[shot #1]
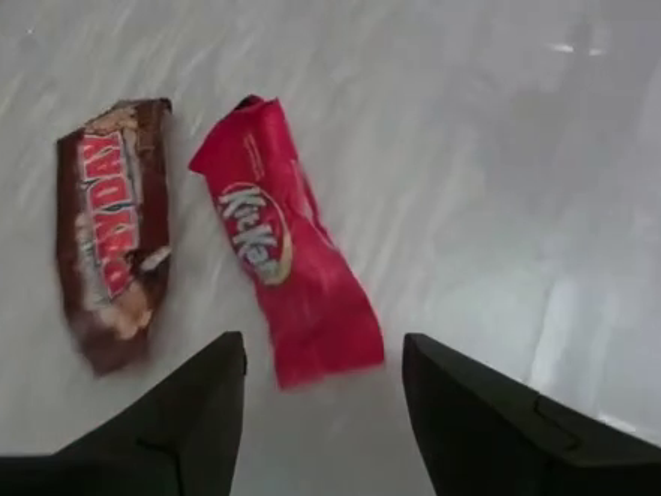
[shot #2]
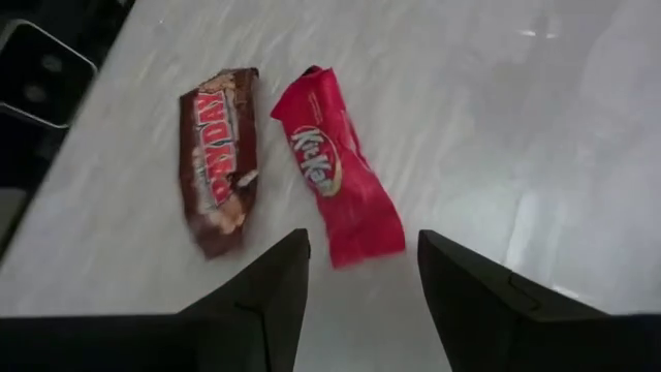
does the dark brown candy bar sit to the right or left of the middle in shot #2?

left

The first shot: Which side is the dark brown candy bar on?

left

